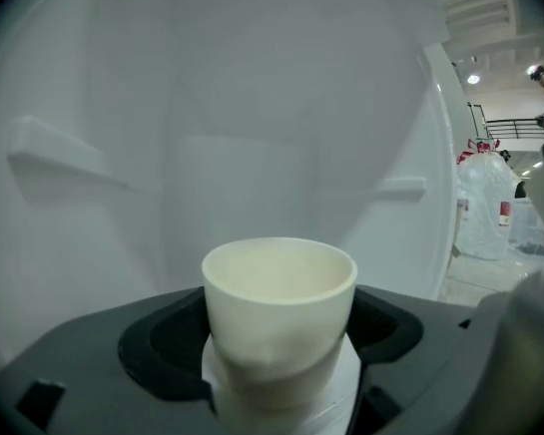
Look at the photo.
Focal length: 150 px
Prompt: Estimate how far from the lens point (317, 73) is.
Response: 16.4 cm

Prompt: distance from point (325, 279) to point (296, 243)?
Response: 3.7 cm

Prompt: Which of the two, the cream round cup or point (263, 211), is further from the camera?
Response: point (263, 211)

